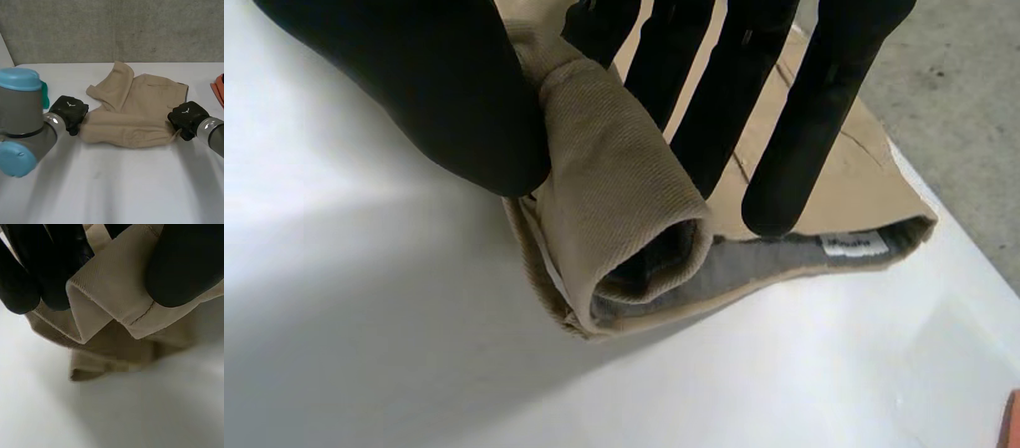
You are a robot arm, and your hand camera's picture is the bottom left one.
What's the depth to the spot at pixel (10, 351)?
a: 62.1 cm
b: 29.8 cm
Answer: b
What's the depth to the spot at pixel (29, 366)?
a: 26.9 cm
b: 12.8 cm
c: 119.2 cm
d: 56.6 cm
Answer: a
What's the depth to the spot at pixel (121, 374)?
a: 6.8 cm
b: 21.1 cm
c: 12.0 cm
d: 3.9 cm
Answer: b
